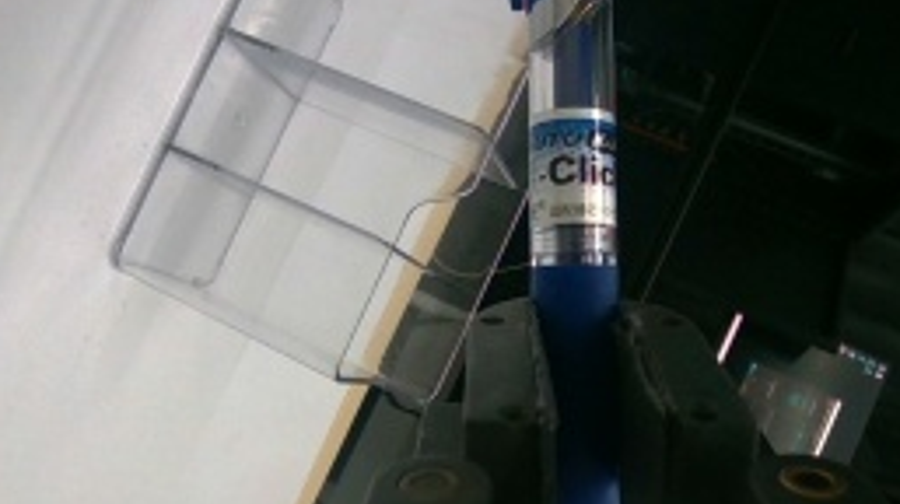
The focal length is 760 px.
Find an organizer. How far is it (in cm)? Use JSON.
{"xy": [330, 201], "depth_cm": 22.7}
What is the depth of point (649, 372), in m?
0.088
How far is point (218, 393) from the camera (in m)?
0.336
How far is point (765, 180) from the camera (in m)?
2.076
